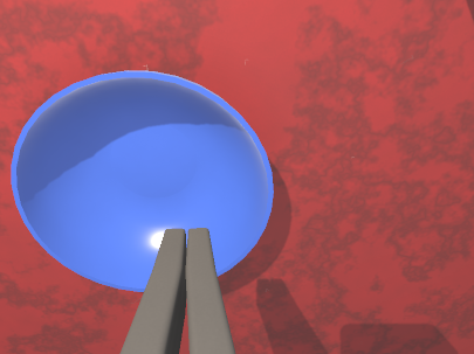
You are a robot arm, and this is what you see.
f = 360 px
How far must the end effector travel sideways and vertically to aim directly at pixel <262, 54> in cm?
Right: 4.2 cm; up: 5.6 cm

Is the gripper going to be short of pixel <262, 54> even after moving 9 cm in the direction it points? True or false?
True

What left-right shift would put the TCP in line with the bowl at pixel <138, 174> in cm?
Left: 4.0 cm

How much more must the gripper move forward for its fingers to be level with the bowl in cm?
11.2 cm

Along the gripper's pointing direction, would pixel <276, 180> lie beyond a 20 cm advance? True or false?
False

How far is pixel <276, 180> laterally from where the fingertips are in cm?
Right: 5.8 cm

